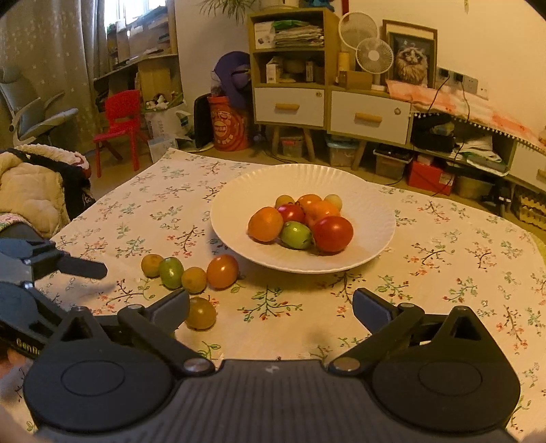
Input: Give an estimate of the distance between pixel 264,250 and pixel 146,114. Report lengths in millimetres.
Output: about 1631 mm
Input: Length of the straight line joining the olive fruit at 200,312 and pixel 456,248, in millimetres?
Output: about 303 mm
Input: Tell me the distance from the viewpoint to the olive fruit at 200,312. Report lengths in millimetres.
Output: about 201 mm
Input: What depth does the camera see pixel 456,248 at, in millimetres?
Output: about 259 mm
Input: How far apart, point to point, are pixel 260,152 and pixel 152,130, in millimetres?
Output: about 772 mm
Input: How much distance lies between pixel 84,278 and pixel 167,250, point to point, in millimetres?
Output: about 123 mm
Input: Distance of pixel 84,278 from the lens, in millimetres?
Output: about 256 mm
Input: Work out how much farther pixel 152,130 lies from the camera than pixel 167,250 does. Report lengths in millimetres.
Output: about 1178 mm
